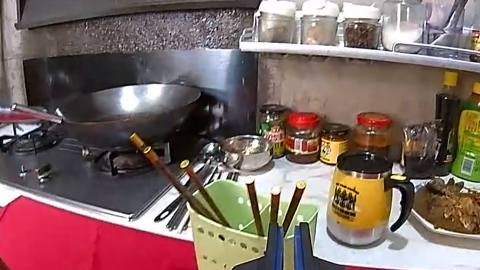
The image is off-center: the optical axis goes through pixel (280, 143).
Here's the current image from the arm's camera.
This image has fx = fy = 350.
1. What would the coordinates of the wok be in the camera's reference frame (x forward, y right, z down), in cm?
(86.8, -38.5, -13.6)
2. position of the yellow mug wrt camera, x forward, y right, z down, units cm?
(50.6, 10.9, 9.5)
